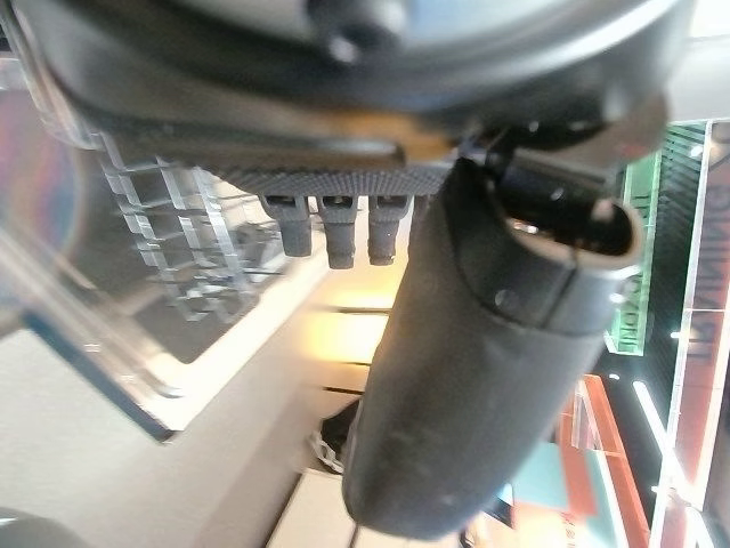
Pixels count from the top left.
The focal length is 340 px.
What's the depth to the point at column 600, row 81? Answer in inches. approximately 1.7in
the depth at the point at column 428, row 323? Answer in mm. approximately 48mm
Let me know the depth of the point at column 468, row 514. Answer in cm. approximately 6.0cm
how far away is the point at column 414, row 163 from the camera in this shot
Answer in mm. approximately 53mm
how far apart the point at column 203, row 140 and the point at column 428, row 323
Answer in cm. approximately 4.0cm
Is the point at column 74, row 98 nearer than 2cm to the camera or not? no
